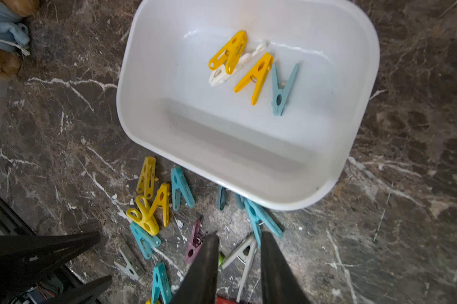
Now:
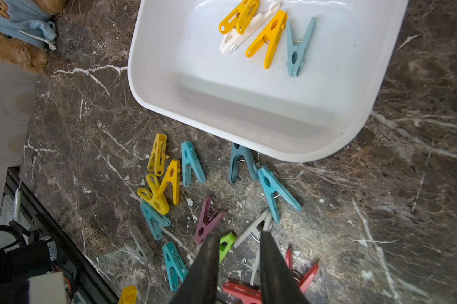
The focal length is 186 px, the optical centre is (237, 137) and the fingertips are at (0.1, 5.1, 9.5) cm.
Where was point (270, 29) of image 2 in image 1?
[257, 70]
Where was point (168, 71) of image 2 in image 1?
[157, 97]
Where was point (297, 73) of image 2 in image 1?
[281, 113]
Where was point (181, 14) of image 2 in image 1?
[170, 41]
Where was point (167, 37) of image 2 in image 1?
[156, 65]
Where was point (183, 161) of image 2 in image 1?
[173, 186]
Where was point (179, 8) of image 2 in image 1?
[168, 36]
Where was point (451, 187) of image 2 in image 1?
[404, 222]
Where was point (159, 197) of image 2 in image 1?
[149, 220]
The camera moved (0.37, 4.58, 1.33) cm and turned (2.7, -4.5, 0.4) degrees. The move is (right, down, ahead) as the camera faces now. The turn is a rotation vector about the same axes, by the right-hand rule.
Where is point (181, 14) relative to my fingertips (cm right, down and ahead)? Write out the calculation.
Same point in image 1: (170, 41)
Lens distortion: small
With the camera's turn undone = (170, 41) rotated by (-2.7, 4.5, -0.4) degrees = (187, 54)
Parallax in y = 54 − 14 = 40 px
Pixels from centre = 54 − 137 = -83 px
Depth = (focal length × move down − pixels from centre × move ahead) ÷ parallax = (186 × 4.58 − (-83) × 1.33) ÷ 40 = (851.88 − (-110.39)) ÷ 40 = 962.27 ÷ 40 = 24.1 cm
Right of the camera ≈ -7.3 cm
Down from the camera ≈ -15.0 cm
Offset = (right, down, depth) − fingertips = (-7.3, -15.0, 24.1) − (0.1, 5.1, 9.5) = (-7.4, -20.1, 14.6) cm
Would the fingertips close on that exact spot? no
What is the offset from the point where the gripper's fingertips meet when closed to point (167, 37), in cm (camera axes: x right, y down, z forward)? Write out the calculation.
Same point in image 1: (156, 65)
Lens distortion: small
With the camera's turn undone = (156, 65) rotated by (-2.7, 4.5, -0.4) degrees = (174, 77)
Parallax in y = 77 − 37 = 40 px
Pixels from centre = 77 − 137 = -60 px
Depth = (focal length × move down − pixels from centre × move ahead) ÷ parallax = (186 × 4.58 − (-60) × 1.33) ÷ 40 = (851.88 − (-79.8)) ÷ 40 = 931.68 ÷ 40 = 23.3 cm
Right of the camera ≈ -8.9 cm
Down from the camera ≈ -11.7 cm
Offset = (right, down, depth) − fingertips = (-8.9, -11.7, 23.3) − (0.1, 5.1, 9.5) = (-9.0, -16.8, 13.8) cm
Would the fingertips close on that exact spot? no
